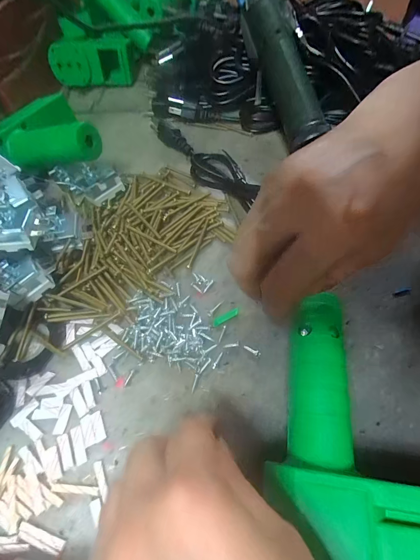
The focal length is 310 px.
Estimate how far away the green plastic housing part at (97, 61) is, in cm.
45.8
